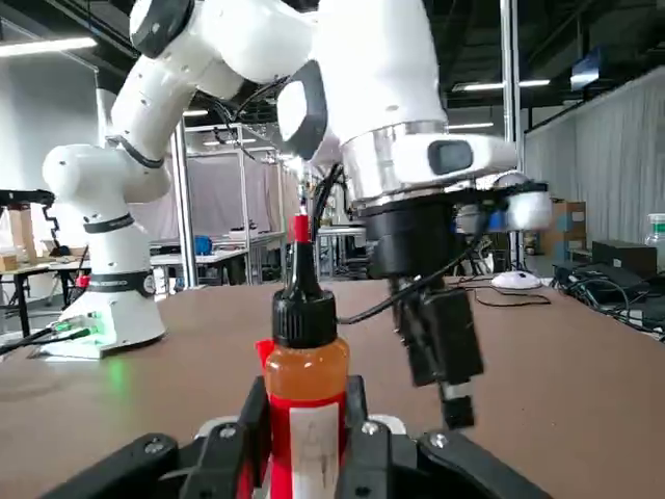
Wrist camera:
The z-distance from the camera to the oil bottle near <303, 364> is 4.8 inches.
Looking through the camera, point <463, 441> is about 4.0 inches away.
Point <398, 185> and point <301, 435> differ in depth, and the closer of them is point <301, 435>.
